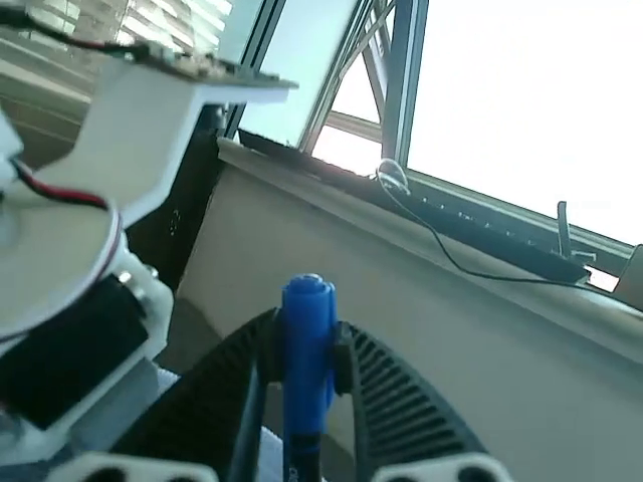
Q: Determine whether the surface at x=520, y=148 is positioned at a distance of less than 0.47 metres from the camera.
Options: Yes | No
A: No
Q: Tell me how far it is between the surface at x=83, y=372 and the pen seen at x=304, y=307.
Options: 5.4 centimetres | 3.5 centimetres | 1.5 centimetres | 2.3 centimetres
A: 5.4 centimetres
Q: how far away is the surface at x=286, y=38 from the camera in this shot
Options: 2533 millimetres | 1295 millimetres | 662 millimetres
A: 662 millimetres
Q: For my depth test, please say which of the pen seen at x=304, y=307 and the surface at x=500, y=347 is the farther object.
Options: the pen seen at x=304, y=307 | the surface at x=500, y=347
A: the surface at x=500, y=347
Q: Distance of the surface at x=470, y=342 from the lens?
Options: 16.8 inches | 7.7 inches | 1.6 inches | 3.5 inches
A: 16.8 inches
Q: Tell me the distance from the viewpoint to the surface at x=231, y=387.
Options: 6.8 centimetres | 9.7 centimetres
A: 9.7 centimetres
